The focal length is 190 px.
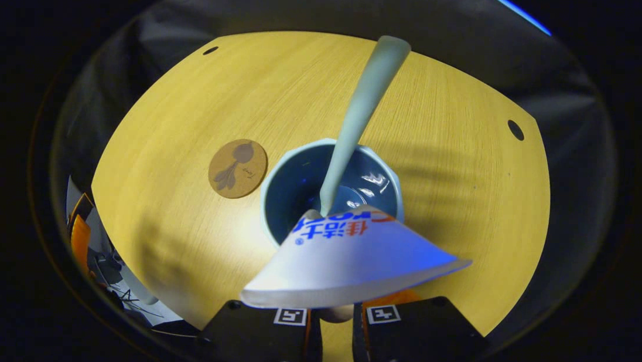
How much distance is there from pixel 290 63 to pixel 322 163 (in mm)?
296

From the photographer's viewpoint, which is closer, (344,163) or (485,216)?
(344,163)

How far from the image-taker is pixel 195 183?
21.4 centimetres

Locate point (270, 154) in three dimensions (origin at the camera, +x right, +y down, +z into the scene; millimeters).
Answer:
(-61, -37, 222)

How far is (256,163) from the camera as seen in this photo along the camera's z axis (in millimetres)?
215

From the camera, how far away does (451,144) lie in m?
0.208

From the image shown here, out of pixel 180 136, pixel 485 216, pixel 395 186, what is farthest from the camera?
pixel 180 136

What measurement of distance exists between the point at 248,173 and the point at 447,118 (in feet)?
0.957

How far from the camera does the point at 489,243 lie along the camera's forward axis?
0.155m

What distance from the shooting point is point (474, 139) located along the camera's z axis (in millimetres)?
208

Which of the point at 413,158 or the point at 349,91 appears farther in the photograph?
the point at 349,91

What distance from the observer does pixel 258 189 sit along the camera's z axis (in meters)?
0.208

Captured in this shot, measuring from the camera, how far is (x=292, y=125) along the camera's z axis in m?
0.234

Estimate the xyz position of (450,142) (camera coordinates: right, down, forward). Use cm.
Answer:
(17.5, -5.9, 20.9)

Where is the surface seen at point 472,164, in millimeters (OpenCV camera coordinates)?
(204, -25, 195)

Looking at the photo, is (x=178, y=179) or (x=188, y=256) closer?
(x=188, y=256)

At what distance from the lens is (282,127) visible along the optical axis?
23.4cm

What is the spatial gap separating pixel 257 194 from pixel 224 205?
46mm

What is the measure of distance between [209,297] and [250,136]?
246 mm

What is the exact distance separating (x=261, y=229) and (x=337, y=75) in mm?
279

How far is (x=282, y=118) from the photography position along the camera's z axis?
239 millimetres

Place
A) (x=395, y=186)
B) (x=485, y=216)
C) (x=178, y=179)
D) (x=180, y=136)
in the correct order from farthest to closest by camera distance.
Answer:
(x=180, y=136), (x=178, y=179), (x=485, y=216), (x=395, y=186)

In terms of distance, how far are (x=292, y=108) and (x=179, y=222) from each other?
0.237 metres
